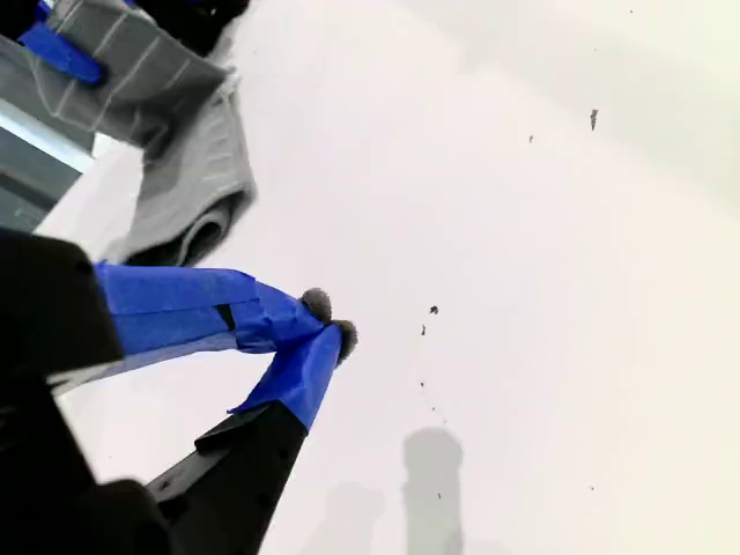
**Question:** How far does the camera sit from the spot at pixel (392, 414)?
a. 26.3 centimetres b. 78.0 centimetres c. 45.3 centimetres d. 15.3 centimetres
**Answer:** d

**Question:** is the spot at pixel (507, 528) behind the spot at pixel (471, 200) depth-wise
a. Yes b. No
**Answer:** b

**Question:** I'd like to know the distance between the table at (554, 288) and the spot at pixel (471, 200).
a. 2.1 centimetres b. 4.5 centimetres c. 1.0 centimetres d. 0.5 centimetres
**Answer:** b

